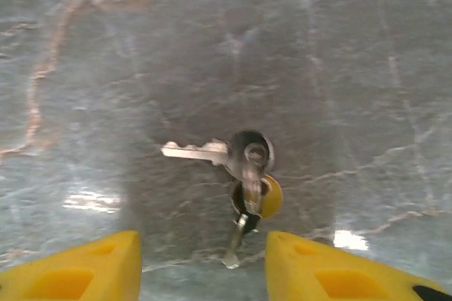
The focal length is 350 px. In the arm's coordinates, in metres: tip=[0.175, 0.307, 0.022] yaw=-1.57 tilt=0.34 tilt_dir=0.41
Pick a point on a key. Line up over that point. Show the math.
Key: at (198, 152)
Spot straight below the gripper: (208, 232)
Error right in the image ≈ -0.003 m
Error up in the image ≈ 0.024 m
Image right, in the arm's axes = (cos(yaw), sin(yaw)) = (cos(-1.57), sin(-1.57)) = (0.001, -1.000)
Image up, in the arm's axes = (-sin(yaw), cos(yaw)) = (1.000, 0.001)
Move = error right × image right + error up × image up = -0.003 × (0.001, -1.000) + 0.024 × (1.000, 0.001) = (0.024, 0.003) m
Target = tip + move = (0.175, 0.307) + (0.024, 0.003) = (0.199, 0.310) m
Length of the move = √(0.024² + 0.003²) = 0.024 m
Lined up before the move (within 0.02 m)? 0.024 ≥ 0.02, so no
